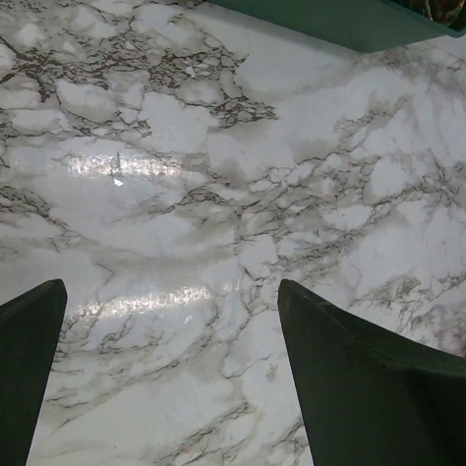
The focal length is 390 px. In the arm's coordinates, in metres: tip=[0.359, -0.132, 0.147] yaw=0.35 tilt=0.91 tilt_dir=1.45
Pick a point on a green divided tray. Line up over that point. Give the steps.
Green divided tray: pixel (361, 25)
Going straight down, the gripper lands at: (78, 253)
Gap right in the image ≈ 0.212 m
Gap up in the image ≈ 0.176 m
Image right, in the arm's axes = (cos(yaw), sin(yaw)) = (cos(0.35), sin(0.35)) = (0.939, 0.343)
Image up, in the arm's axes = (-sin(yaw), cos(yaw)) = (-0.343, 0.939)
Move = gap right × image right + gap up × image up = 0.212 × (0.939, 0.343) + 0.176 × (-0.343, 0.939) = (0.139, 0.238) m
New position = tip + move = (0.359, -0.132) + (0.139, 0.238) = (0.498, 0.106) m
Length of the move = √(0.139² + 0.238²) = 0.276 m
Already lined up (within 0.02 m)? 0.276 ≥ 0.02, so no
